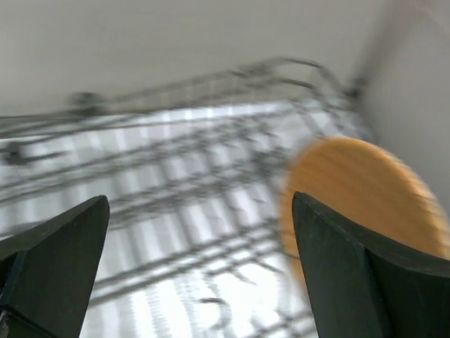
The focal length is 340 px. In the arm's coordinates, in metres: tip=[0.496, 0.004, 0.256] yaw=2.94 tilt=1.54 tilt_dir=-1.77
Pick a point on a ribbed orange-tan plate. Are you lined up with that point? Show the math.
Ribbed orange-tan plate: at (360, 180)
Where the gripper would land if lowered straight down: (194, 323)
Gap right in the image ≈ 0.127 m
Gap up in the image ≈ 0.077 m
Image right, in the arm's axes = (cos(yaw), sin(yaw)) = (cos(2.94), sin(2.94)) = (-0.980, 0.200)
Image up, in the arm's axes = (-sin(yaw), cos(yaw)) = (-0.200, -0.980)
Move = gap right × image right + gap up × image up = 0.127 × (-0.980, 0.200) + 0.077 × (-0.200, -0.980) = (-0.140, -0.050) m
Target = tip + move = (0.496, 0.004) + (-0.140, -0.050) = (0.356, -0.046) m
Length of the move = √((-0.140)² + (-0.050)²) = 0.149 m
Lined up (within 0.02 m)? 0.149 ≥ 0.02, so no
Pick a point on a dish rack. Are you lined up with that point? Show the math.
Dish rack: at (188, 156)
Where the gripper would land if lowered straight down: (194, 323)
Gap right in the image ≈ -0.014 m
Gap up in the image ≈ 0.189 m
Image right, in the arm's axes = (cos(yaw), sin(yaw)) = (cos(2.94), sin(2.94)) = (-0.980, 0.200)
Image up, in the arm's axes = (-sin(yaw), cos(yaw)) = (-0.200, -0.980)
Move = gap right × image right + gap up × image up = -0.014 × (-0.980, 0.200) + 0.189 × (-0.200, -0.980) = (-0.024, -0.188) m
Target = tip + move = (0.496, 0.004) + (-0.024, -0.188) = (0.472, -0.184) m
Length of the move = √((-0.024)² + (-0.188)²) = 0.190 m
Lined up (within 0.02 m)? 0.190 ≥ 0.02, so no
